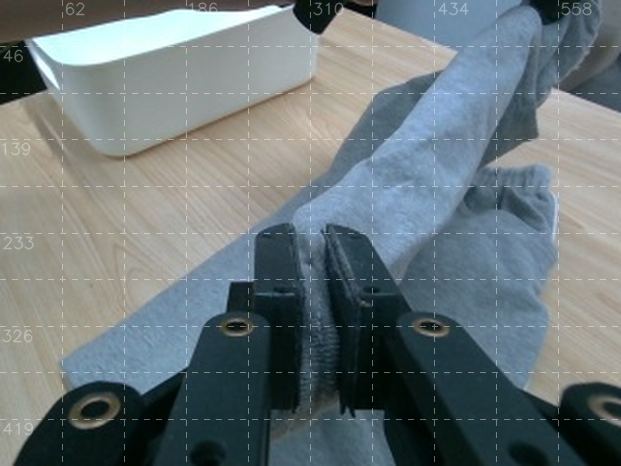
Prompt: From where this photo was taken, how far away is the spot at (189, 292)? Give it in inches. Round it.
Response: 11

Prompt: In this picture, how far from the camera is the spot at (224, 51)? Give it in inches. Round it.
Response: 14

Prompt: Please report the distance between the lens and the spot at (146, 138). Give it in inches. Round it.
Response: 15

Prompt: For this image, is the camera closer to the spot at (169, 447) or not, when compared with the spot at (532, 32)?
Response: Yes

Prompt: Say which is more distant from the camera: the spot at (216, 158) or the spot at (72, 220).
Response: spot at (216, 158)

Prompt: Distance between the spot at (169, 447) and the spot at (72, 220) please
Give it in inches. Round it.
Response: 13

